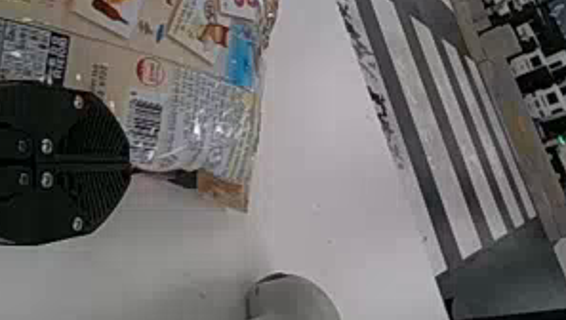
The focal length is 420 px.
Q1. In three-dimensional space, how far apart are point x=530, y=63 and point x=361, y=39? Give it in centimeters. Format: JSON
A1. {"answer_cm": 669.1}

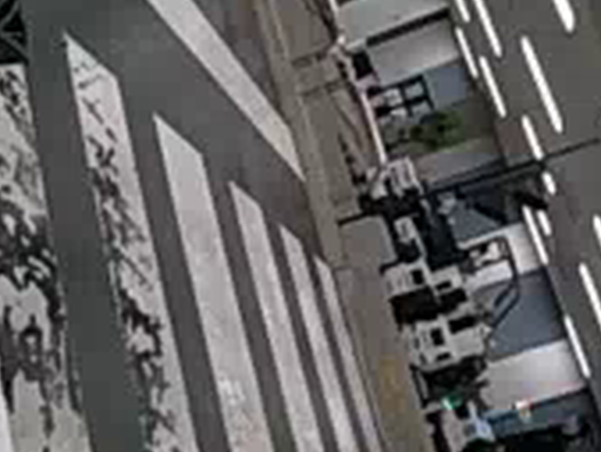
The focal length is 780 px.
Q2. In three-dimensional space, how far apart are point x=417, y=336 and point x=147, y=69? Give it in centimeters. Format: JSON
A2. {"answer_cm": 623.0}

